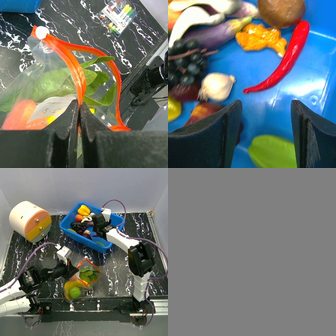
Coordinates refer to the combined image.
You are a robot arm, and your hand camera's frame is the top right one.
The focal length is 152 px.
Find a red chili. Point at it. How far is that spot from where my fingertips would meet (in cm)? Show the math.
Where the fingertips would meet: pixel (265, 103), depth ≈ 14.9 cm
Red chili: pixel (285, 59), depth ≈ 24.9 cm
Forward = object depth - fingertip depth = 24.9 - 14.9 = 10.0 cm
Right of the fingertips ≈ 2.6 cm
Down from the fingertips ≈ -6.0 cm
Total distance = √(forward² + right² + down²) = √(10.0² + 2.6² + (-6.0)²) = 11.9 cm
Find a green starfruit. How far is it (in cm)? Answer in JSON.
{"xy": [272, 152], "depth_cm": 21.5}
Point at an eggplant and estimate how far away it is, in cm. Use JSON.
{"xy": [195, 37], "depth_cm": 23.8}
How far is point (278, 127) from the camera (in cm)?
25.8
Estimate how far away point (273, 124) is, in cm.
26.0
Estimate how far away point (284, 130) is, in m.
0.257
